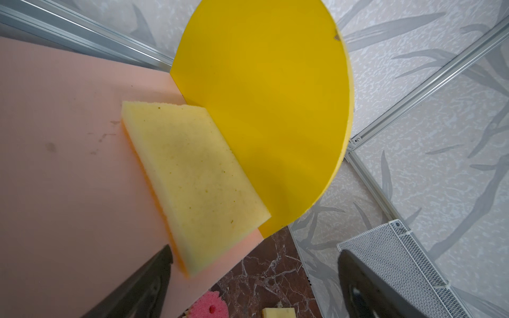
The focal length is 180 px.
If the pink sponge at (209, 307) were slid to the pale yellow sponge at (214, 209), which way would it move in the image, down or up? up
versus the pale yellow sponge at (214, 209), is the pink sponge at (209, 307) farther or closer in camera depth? farther
